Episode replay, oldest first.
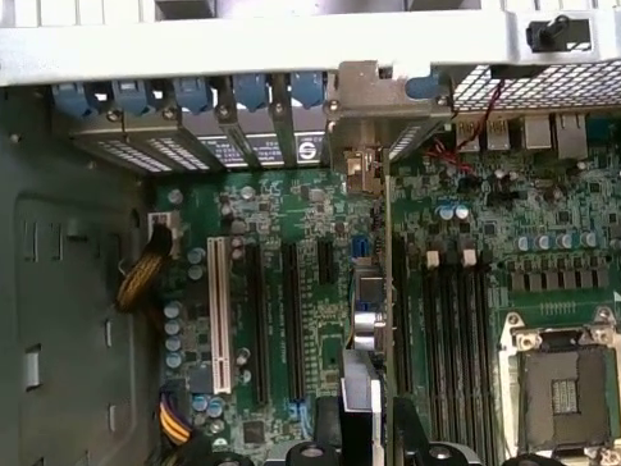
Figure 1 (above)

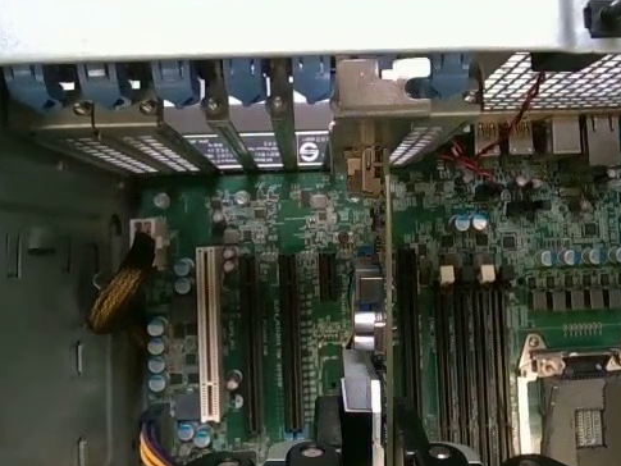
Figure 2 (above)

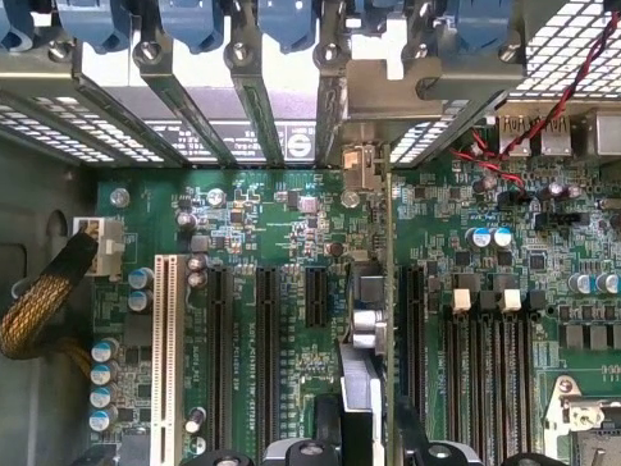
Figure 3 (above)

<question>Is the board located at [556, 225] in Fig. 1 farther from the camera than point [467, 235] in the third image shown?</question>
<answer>Yes.</answer>
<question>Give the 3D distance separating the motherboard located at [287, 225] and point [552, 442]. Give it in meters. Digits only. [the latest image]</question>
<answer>0.147</answer>
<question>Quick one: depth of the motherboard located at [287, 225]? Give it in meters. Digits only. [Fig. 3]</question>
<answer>0.222</answer>
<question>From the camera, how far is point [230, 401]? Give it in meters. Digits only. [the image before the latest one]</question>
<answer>0.263</answer>
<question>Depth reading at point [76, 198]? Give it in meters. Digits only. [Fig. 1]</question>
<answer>0.209</answer>
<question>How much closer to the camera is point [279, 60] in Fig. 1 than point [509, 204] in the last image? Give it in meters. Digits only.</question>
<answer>0.075</answer>
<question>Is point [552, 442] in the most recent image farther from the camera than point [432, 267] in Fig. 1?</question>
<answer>No.</answer>
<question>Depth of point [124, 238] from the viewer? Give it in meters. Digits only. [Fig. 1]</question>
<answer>0.264</answer>
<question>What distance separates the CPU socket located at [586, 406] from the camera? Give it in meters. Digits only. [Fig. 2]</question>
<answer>0.264</answer>
